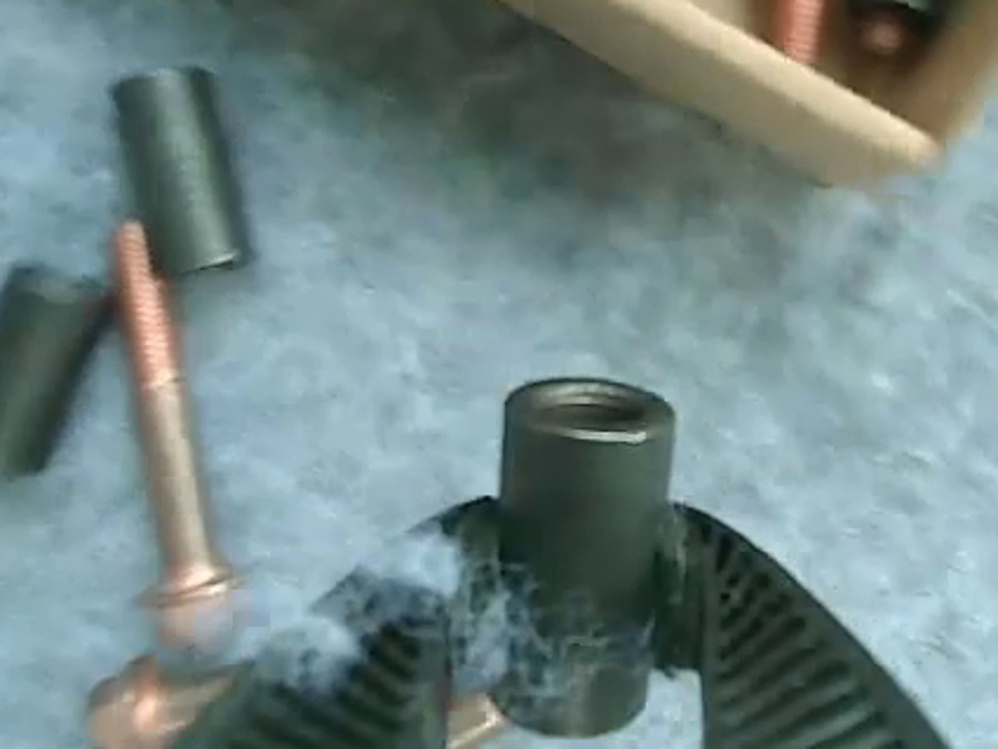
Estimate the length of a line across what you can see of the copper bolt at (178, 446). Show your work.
True size ~ 6.8 cm
Opposite edges: (165, 289), (195, 649)
Size in pixels = sqrt((195 - 165)**2 + (649 - 289)**2) = 361 px
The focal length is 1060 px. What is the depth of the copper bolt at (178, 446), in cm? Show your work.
Distance = focal length * true size / size in pixels = 1060 * 6.8 / 361 = 20.0 cm
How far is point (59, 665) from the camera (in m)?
0.201
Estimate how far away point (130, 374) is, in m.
0.197
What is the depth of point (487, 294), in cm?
19.9
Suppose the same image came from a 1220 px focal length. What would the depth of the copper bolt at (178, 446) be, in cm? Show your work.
Distance = focal length * true size / size in pixels = 1220 * 6.8 / 361 = 23.0 cm
